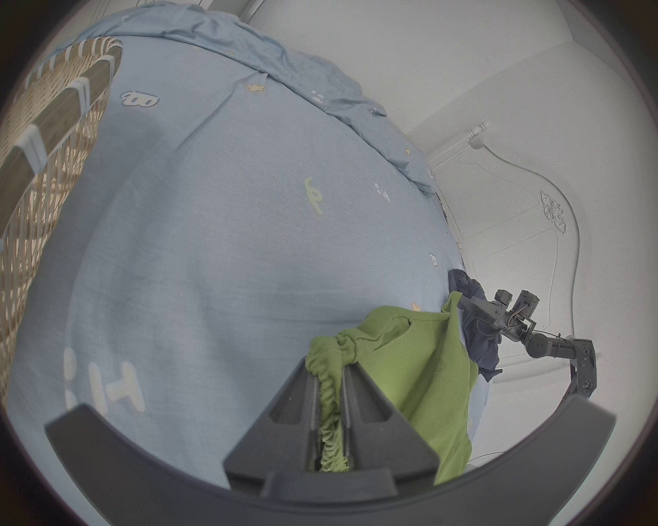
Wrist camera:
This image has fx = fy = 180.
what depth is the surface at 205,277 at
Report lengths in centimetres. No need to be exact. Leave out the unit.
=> 9
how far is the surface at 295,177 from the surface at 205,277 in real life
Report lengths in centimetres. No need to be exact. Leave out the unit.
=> 14
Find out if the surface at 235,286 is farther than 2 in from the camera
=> Yes.
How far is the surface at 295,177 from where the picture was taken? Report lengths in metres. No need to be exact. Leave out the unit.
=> 0.18
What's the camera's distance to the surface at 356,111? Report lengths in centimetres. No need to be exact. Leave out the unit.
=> 38
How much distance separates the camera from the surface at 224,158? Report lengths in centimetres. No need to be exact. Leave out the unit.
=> 13
